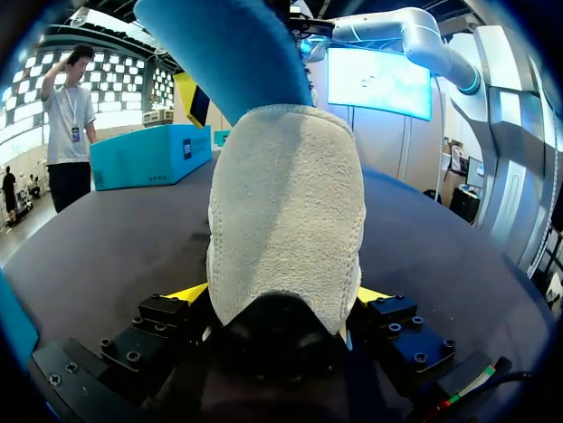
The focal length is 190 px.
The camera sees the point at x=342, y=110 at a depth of 1855 mm.
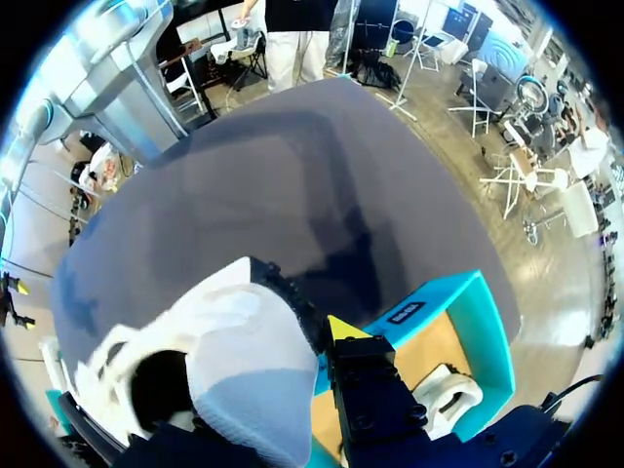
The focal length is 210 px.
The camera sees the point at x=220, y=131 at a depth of 470 mm.
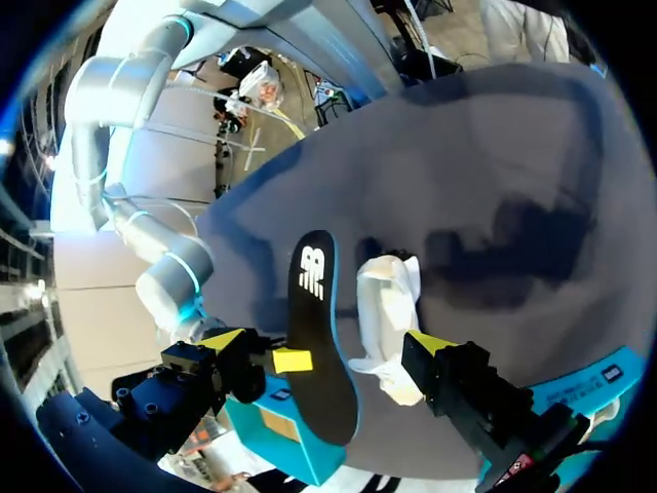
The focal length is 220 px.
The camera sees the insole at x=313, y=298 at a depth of 220 mm.
